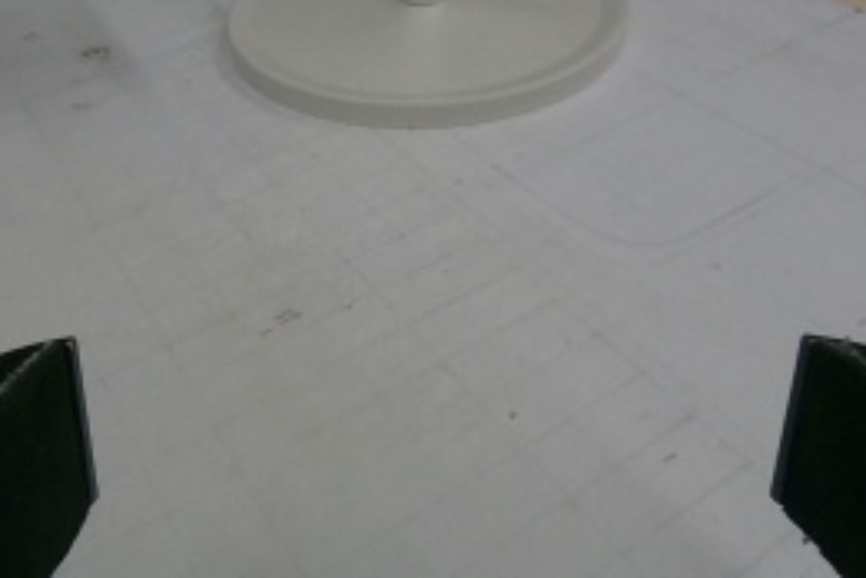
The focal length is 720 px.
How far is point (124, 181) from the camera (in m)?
0.305
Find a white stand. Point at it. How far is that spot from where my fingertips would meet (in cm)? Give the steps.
Where the fingertips would meet: at (411, 377), depth ≈ 11.2 cm
White stand: at (449, 51), depth ≈ 33.7 cm
Ahead = object depth - fingertip depth = 33.7 - 11.2 = 22.5 cm
Right of the fingertips ≈ 3.6 cm
Down from the fingertips ≈ -13.9 cm
Straight-line distance = √(ahead² + right² + down²) = √(22.5² + 3.6² + (-13.9)²) = 26.7 cm
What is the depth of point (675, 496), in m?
0.187
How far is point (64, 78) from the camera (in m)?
0.373
